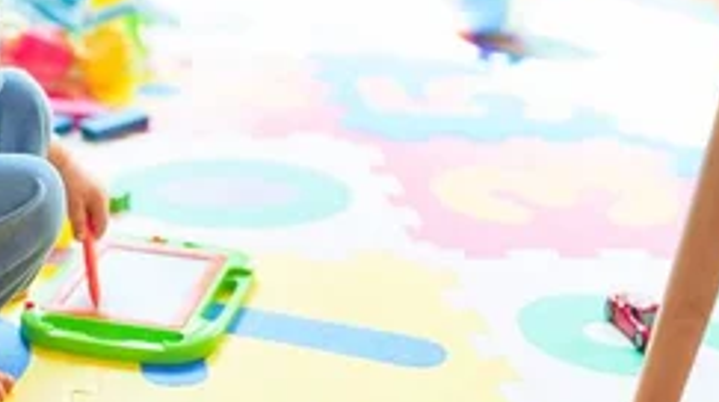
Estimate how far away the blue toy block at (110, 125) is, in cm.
171.7
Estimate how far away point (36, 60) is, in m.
1.814
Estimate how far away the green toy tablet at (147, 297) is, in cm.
130.8
